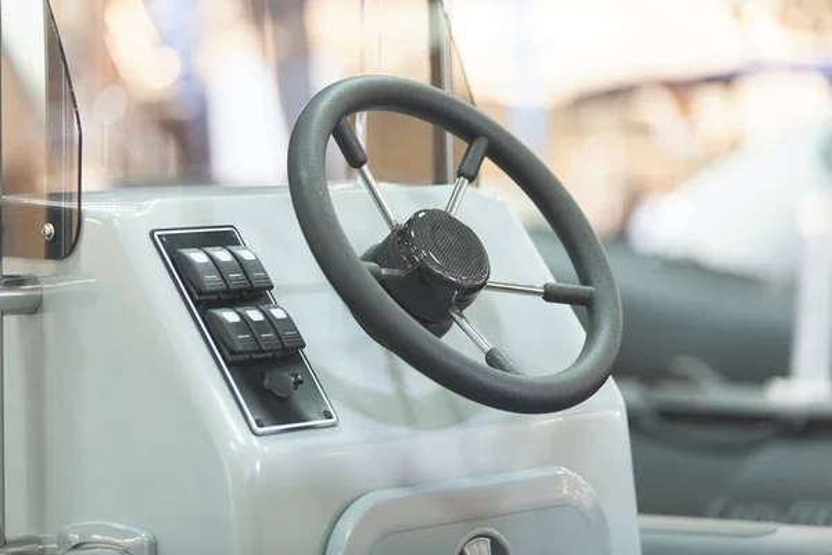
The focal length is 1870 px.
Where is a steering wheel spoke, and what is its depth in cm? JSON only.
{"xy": [362, 168], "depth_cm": 162.5}
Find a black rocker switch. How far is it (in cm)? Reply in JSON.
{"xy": [232, 333], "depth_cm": 155.8}
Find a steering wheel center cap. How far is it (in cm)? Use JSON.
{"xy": [434, 267], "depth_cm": 158.4}
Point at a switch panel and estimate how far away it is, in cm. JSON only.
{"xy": [246, 326], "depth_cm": 157.1}
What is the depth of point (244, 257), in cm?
162.3
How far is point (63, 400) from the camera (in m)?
1.660
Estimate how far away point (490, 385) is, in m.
1.495
